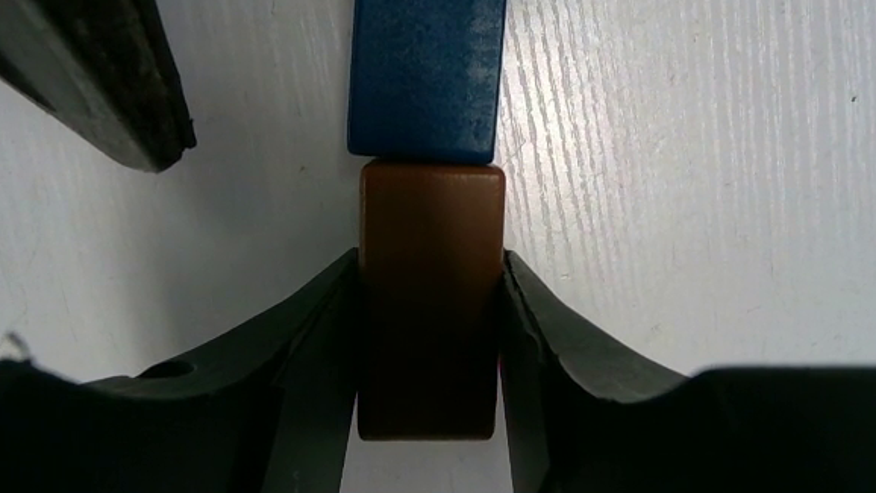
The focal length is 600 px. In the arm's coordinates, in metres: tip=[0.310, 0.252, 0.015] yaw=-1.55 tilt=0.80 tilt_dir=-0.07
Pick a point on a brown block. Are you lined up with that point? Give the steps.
Brown block: at (429, 279)
Where the gripper would land if lowered vertically: (431, 263)
Offset right in the image ≈ -0.002 m
Offset up in the image ≈ 0.002 m
Image right, in the arm's axes = (cos(yaw), sin(yaw)) = (cos(-1.55), sin(-1.55)) = (0.021, -1.000)
Image up, in the arm's axes = (-sin(yaw), cos(yaw)) = (1.000, 0.021)
Move = offset right × image right + offset up × image up = -0.002 × (0.021, -1.000) + 0.002 × (1.000, 0.021) = (0.002, 0.002) m
Goal = tip + move = (0.310, 0.252) + (0.002, 0.002) = (0.312, 0.254) m
Length of the move = √(0.002² + 0.002²) = 0.003 m
Lined up (within 0.02 m)? 0.003 < 0.02, so yes
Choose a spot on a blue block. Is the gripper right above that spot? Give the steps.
Blue block: at (431, 3)
Where the gripper would land if lowered vertically: (431, 263)
Offset right in the image ≈ -0.002 m
Offset up in the image ≈ 0.057 m
Image right, in the arm's axes = (cos(yaw), sin(yaw)) = (cos(-1.55), sin(-1.55)) = (0.021, -1.000)
Image up, in the arm's axes = (-sin(yaw), cos(yaw)) = (1.000, 0.021)
Move = offset right × image right + offset up × image up = -0.002 × (0.021, -1.000) + 0.057 × (1.000, 0.021) = (0.057, 0.003) m
Goal = tip + move = (0.310, 0.252) + (0.057, 0.003) = (0.367, 0.255) m
Length of the move = √(0.057² + 0.003²) = 0.057 m
Lined up (within 0.02 m)? 0.057 ≥ 0.02, so no
